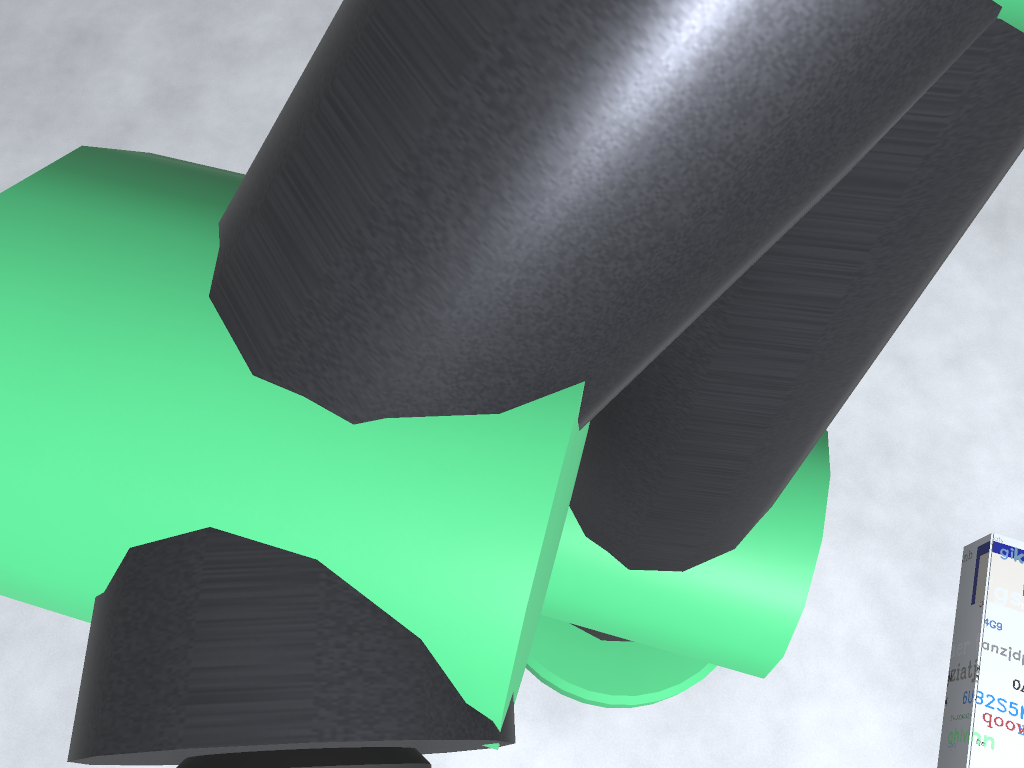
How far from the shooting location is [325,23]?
2.184 feet

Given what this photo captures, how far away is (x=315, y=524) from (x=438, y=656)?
0.032 meters

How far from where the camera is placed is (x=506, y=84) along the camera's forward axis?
108 millimetres

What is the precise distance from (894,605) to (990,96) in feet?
1.336

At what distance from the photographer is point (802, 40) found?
10.1 centimetres

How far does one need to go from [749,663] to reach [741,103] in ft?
0.850

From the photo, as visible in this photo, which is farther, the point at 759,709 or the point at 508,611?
the point at 759,709

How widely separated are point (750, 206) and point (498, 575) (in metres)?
0.070

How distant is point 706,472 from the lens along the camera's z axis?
9.07 inches

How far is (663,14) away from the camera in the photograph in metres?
0.099

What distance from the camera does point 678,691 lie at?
41.9cm

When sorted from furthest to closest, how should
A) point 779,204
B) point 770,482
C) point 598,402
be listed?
1. point 770,482
2. point 598,402
3. point 779,204

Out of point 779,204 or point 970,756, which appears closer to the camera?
point 779,204

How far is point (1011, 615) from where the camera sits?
43.2 centimetres

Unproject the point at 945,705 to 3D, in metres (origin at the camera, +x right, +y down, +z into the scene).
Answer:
(0.233, 0.173, 0.443)

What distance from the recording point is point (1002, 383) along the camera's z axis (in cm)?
52.3

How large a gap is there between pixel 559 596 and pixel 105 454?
203mm

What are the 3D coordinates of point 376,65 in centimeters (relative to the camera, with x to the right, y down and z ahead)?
(-2.0, -4.6, 11.9)

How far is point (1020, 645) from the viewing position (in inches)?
16.75

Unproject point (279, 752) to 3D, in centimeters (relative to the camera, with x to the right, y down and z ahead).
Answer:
(-4.1, 6.5, 14.4)

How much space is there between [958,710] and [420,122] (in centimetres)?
44.7

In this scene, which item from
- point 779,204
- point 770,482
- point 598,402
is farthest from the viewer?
point 770,482

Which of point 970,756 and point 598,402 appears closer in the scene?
point 598,402
